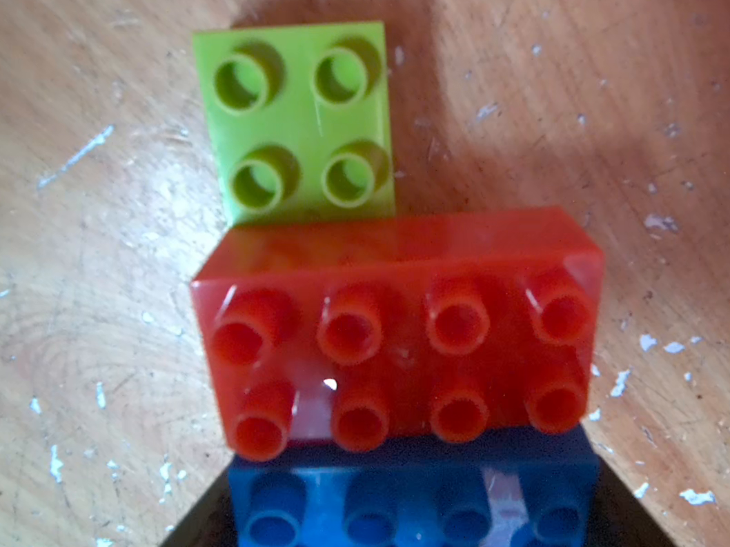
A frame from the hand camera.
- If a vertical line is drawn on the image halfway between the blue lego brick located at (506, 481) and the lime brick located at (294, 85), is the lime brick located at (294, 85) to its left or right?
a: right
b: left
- b
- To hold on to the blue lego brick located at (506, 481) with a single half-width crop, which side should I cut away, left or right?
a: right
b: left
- b
